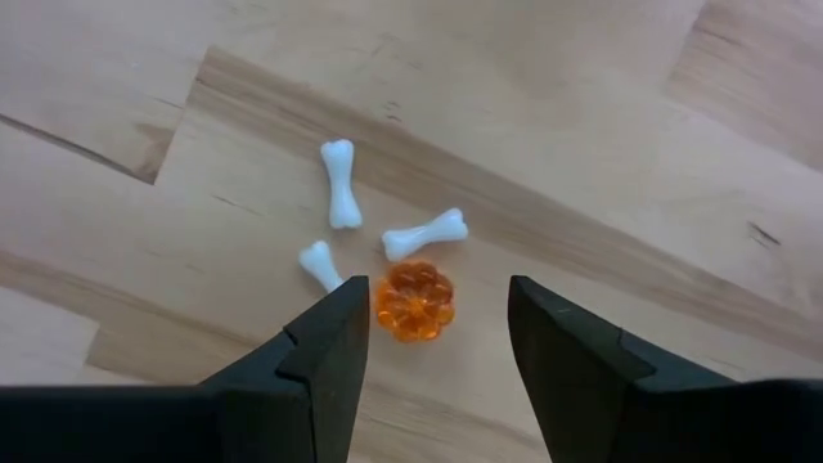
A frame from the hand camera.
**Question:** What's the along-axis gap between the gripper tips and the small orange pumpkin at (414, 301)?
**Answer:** That'd be 11 millimetres.

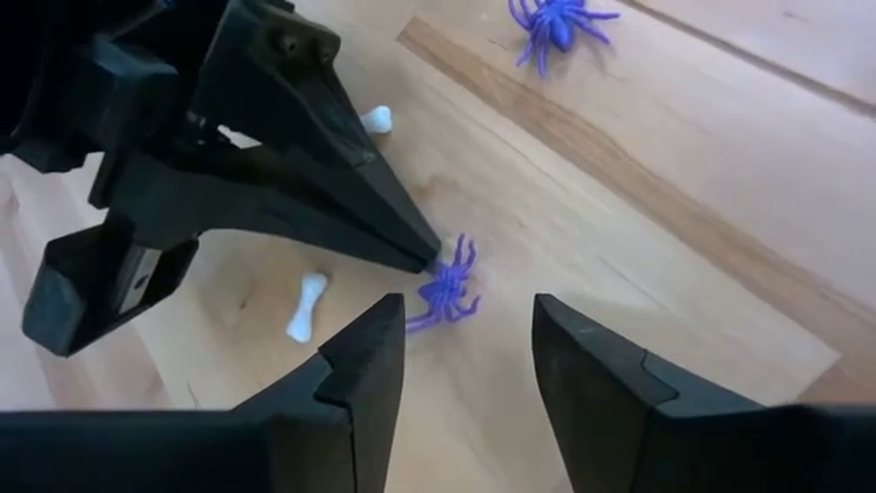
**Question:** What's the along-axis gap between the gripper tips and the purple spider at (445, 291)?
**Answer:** That'd be 28 millimetres.

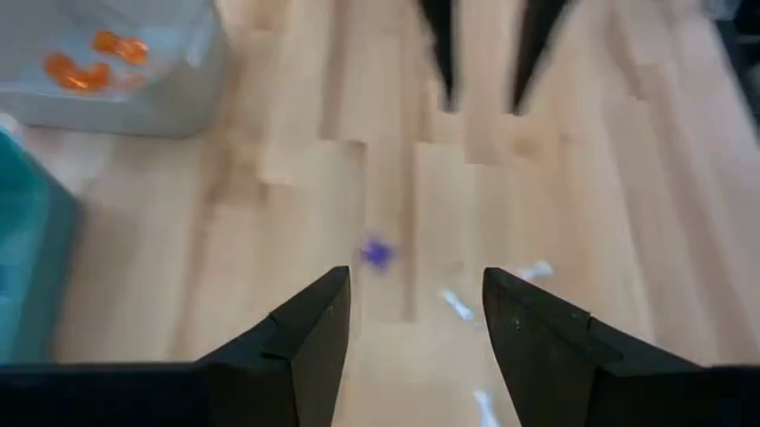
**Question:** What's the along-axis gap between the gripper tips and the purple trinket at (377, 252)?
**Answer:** That'd be 177 millimetres.

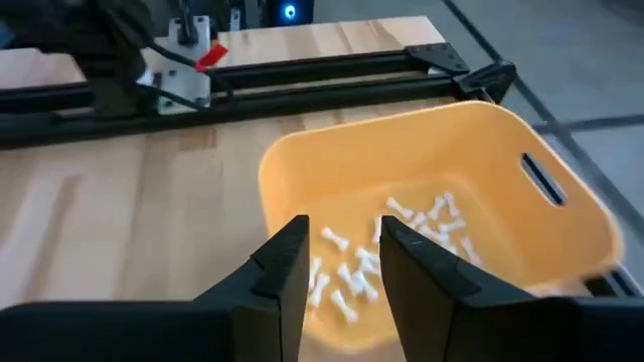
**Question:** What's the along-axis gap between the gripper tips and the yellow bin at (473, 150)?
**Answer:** That'd be 176 millimetres.

